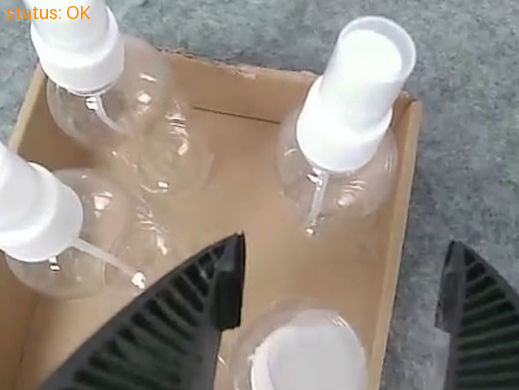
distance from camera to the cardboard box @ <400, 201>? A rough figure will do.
It's 22 cm away.
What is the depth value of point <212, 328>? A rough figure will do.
It's 12 cm away.
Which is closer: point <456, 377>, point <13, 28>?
It looks like point <456, 377> is nearer.
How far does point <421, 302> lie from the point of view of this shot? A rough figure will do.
26 cm.
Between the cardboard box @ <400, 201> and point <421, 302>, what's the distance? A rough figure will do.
Looks like 6 cm.
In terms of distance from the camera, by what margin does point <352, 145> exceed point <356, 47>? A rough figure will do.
Roughly 2 cm.
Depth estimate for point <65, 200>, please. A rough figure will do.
Estimated at 17 cm.
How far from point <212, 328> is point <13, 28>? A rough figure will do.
It comes to 26 cm.
